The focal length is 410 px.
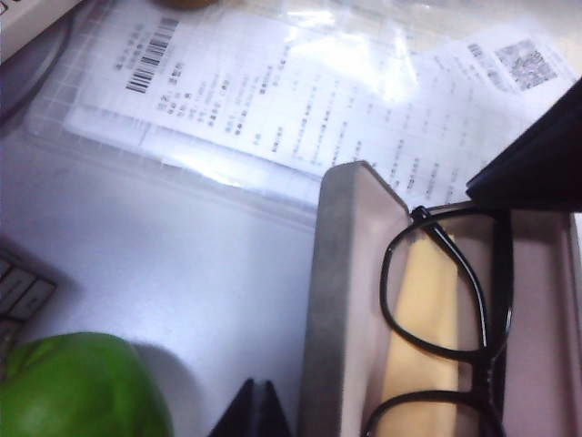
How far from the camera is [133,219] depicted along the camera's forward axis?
19.5 centimetres

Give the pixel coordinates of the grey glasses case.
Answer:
(341, 301)

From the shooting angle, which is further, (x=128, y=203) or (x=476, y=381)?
(x=128, y=203)

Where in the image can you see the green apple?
(74, 387)

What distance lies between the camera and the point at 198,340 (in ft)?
0.601

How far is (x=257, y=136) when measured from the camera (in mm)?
209

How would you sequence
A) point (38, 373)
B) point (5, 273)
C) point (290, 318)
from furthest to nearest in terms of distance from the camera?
point (290, 318)
point (5, 273)
point (38, 373)

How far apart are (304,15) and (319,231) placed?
14.4 cm

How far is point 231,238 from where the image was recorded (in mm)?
198

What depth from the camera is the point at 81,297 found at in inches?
7.21

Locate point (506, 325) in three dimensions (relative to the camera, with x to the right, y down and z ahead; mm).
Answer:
(82, 42, 164)

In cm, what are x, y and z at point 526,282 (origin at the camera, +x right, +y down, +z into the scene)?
(9.0, 2.5, 16.5)

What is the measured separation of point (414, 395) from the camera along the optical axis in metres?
0.162

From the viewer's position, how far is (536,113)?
9.04 inches

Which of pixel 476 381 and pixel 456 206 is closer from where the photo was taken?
pixel 476 381

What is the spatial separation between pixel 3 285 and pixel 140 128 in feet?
0.304

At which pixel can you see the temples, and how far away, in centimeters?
(499, 274), 17.4 centimeters

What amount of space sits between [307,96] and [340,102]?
0.018 meters

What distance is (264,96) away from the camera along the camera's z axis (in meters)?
0.215

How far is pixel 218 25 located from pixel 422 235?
0.154 metres
